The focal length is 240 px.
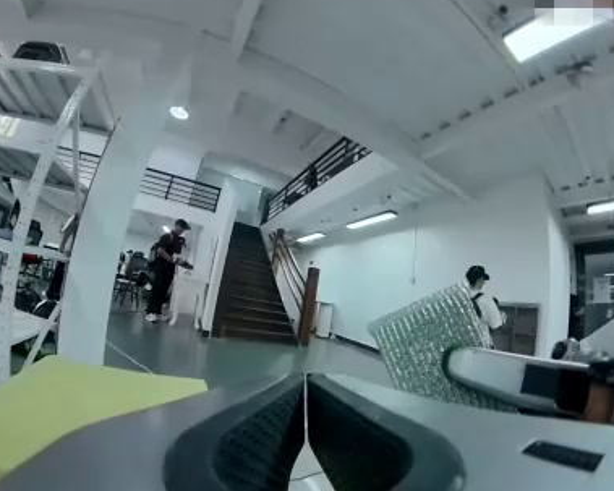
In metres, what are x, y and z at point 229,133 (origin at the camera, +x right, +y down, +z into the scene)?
(-2.282, -3.331, 6.736)

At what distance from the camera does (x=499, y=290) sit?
240.5cm

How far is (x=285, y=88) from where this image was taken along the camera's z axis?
5.788 ft

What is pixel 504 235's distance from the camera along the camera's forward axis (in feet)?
8.14

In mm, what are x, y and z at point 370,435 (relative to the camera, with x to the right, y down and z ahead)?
(22, 63, 68)

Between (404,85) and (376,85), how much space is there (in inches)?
9.09

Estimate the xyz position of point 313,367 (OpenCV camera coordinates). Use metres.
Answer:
(0.081, 1.448, 2.713)

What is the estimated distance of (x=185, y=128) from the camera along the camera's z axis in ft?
21.07

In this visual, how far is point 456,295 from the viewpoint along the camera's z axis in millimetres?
160

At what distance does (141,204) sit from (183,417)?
24.137 ft

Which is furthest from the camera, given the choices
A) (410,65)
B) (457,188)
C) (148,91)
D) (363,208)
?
(363,208)

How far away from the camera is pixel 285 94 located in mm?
1820

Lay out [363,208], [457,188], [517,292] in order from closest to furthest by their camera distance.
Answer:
[517,292]
[457,188]
[363,208]

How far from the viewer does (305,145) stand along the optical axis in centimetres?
739.6

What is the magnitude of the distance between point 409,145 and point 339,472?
2.73 m

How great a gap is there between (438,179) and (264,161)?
17.977ft

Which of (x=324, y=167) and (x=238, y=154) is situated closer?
(x=324, y=167)

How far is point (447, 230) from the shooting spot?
3.21 m

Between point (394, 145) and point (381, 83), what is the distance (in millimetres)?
611

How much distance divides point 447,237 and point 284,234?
11.432 feet

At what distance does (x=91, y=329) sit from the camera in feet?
3.58

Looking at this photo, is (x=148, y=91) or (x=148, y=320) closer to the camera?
(x=148, y=91)

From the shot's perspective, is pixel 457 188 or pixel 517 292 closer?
pixel 517 292
